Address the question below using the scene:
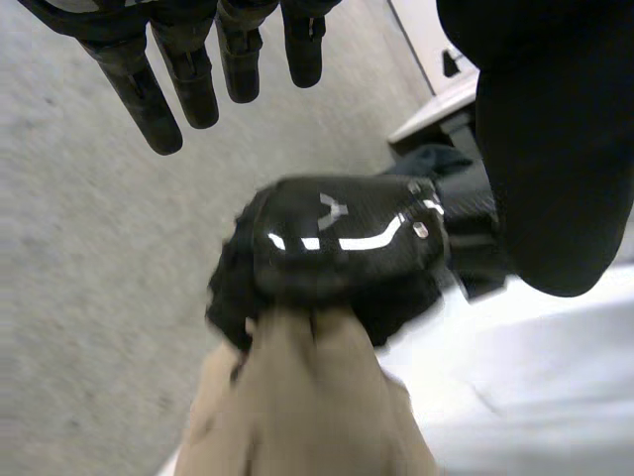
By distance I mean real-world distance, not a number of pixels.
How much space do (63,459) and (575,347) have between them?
64.5 cm

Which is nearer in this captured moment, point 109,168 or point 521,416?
point 521,416

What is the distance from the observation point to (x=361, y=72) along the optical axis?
68.24 inches

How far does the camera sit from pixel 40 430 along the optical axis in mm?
513

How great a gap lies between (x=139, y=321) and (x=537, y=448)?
591 mm

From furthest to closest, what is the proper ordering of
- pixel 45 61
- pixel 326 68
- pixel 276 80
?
pixel 326 68
pixel 276 80
pixel 45 61

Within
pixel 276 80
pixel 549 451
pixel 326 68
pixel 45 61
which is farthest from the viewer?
pixel 326 68

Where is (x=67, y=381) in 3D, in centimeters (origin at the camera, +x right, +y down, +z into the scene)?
(-35.9, 20.1, 55.3)

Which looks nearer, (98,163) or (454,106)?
(98,163)

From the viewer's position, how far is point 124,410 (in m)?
0.598

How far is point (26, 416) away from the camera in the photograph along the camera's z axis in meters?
0.506

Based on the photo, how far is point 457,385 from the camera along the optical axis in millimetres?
426

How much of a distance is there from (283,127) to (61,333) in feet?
2.644

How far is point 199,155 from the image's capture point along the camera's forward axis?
87.2cm

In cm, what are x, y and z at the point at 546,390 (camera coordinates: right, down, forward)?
(21.4, 13.9, 36.1)

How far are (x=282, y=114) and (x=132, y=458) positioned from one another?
939 mm

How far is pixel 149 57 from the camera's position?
84.2cm

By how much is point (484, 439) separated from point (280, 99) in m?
1.071

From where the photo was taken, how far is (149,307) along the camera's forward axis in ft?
2.219

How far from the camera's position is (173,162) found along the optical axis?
2.663 ft

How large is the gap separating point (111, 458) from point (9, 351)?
0.687 feet

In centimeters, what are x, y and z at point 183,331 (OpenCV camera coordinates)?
(-24.7, 16.6, 71.4)

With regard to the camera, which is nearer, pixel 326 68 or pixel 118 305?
pixel 118 305
